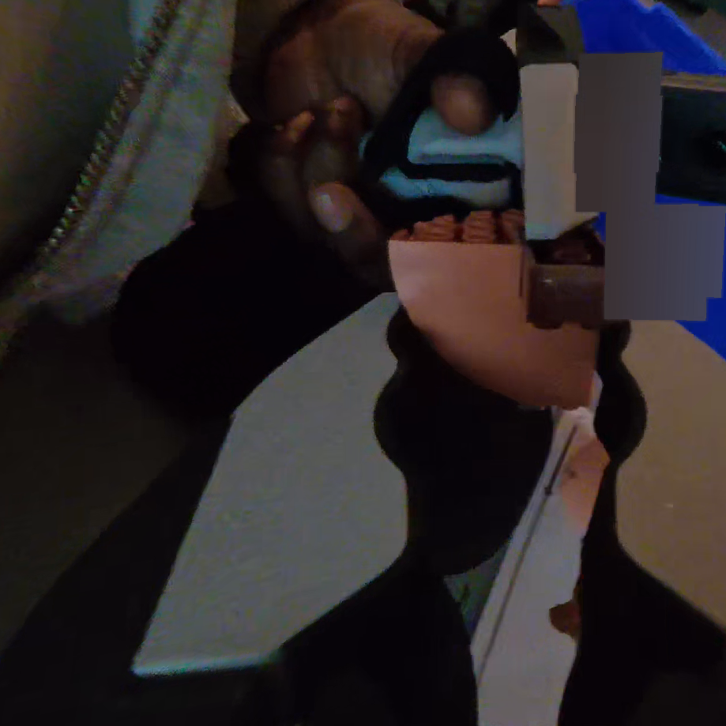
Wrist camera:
camera range to point (x=578, y=591)	26.9 cm
depth reading for point (x=108, y=631)	7.3 cm
sensor-to-point (x=678, y=564) distance	6.5 cm
point (x=633, y=660) depth (from camera)	24.4 cm
viewer distance to point (x=536, y=235)	11.1 cm
Euclidean distance point (x=678, y=437) to point (x=108, y=631)	7.0 cm
point (x=704, y=139) distance from lens	20.9 cm
viewer distance to point (x=678, y=437)	8.0 cm
